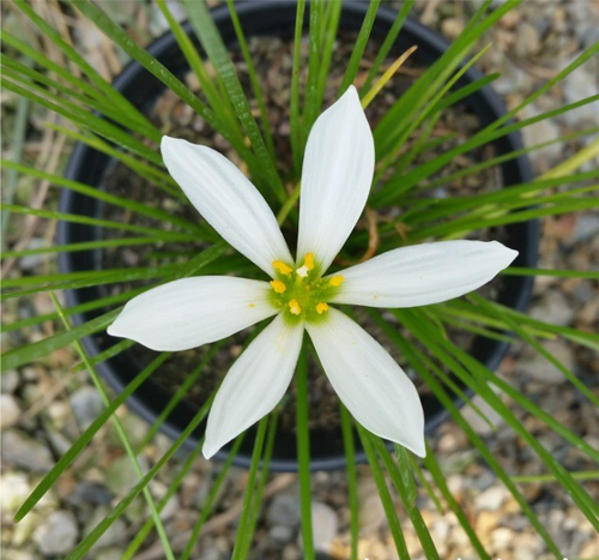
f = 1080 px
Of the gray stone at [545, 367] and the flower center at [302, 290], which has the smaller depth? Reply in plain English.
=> Of the gray stone at [545, 367] and the flower center at [302, 290], the camera is closer to the flower center.
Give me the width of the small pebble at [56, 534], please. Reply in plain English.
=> The physical width of the small pebble at [56, 534] comes out to 1.1 cm.
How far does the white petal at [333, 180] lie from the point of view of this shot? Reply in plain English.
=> The estimated depth of the white petal at [333, 180] from the camera is 17.7 cm.
